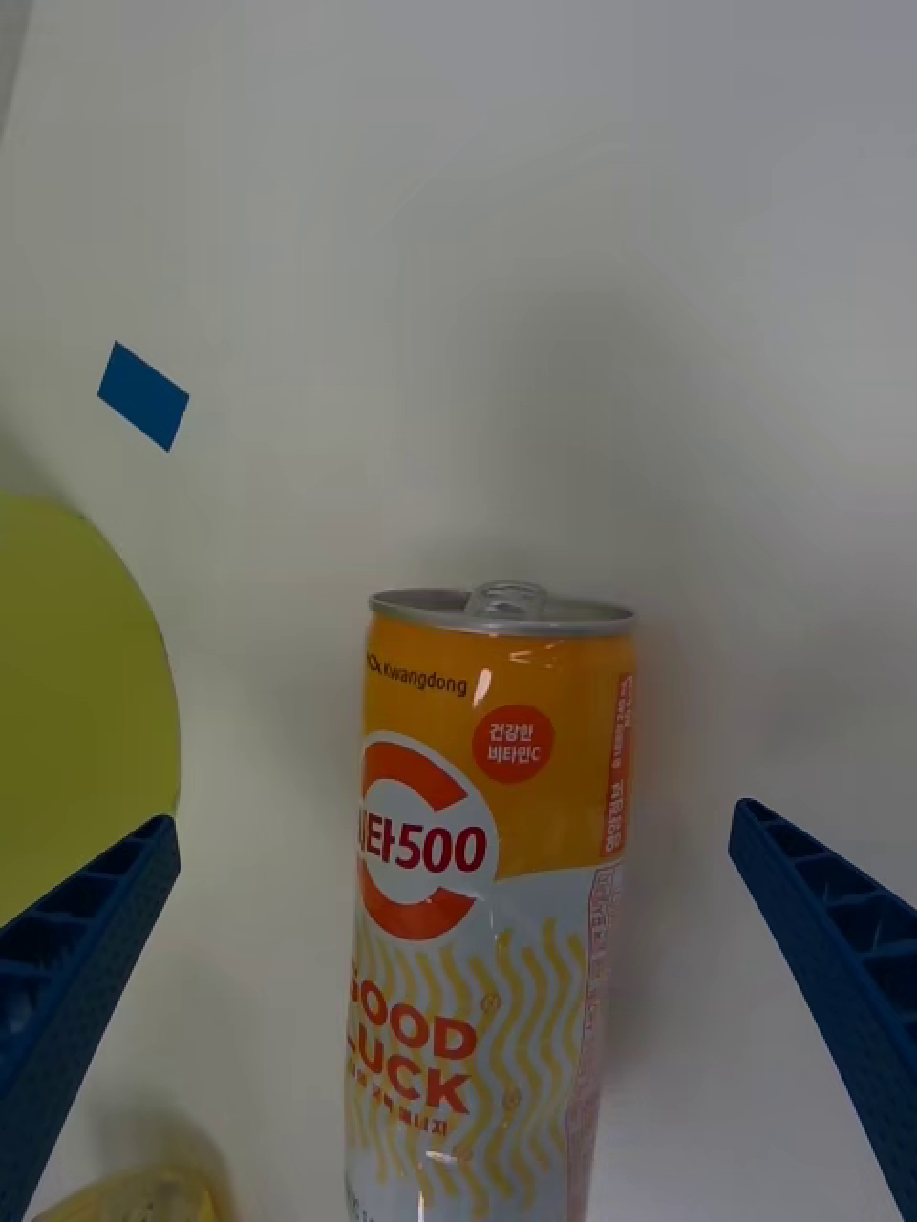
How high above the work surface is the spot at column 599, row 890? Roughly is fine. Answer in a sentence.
It's 3 cm up.
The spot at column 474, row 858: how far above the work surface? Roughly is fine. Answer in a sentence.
Its height is 5 cm.
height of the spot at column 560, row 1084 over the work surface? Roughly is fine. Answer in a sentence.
Its height is 4 cm.
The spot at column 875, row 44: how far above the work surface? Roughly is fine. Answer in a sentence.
Its height is 0 cm.
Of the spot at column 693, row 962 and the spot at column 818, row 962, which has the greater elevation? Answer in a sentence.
The spot at column 818, row 962 is higher.
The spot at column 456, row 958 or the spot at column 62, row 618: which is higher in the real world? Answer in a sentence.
The spot at column 456, row 958 is higher.
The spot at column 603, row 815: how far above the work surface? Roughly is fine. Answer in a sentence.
It's 3 cm up.
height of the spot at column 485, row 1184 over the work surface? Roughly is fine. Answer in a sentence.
Its height is 5 cm.
